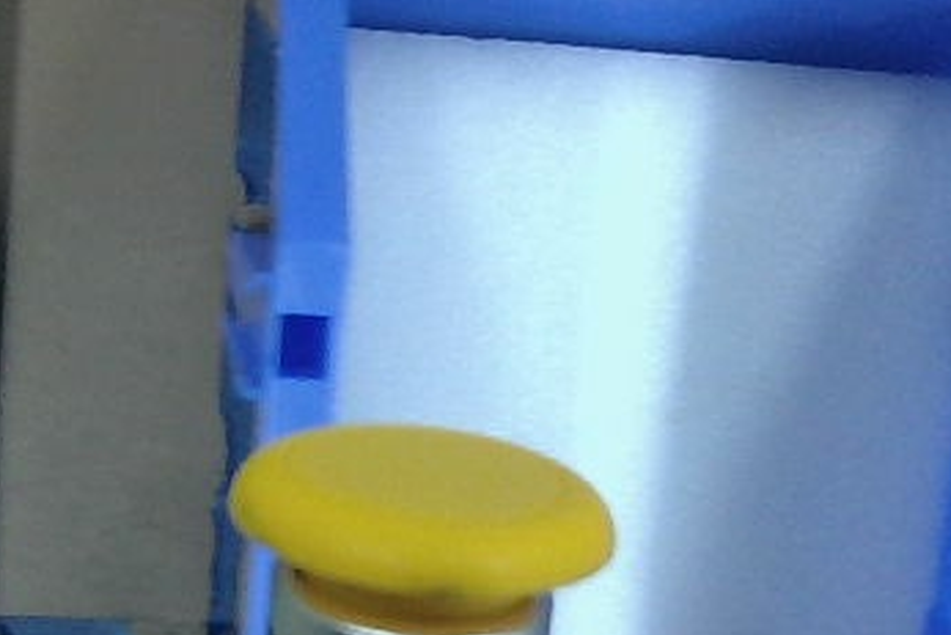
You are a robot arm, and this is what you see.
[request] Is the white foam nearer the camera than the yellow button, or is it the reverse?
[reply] the yellow button
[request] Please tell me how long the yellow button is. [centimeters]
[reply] 4.1 centimetres
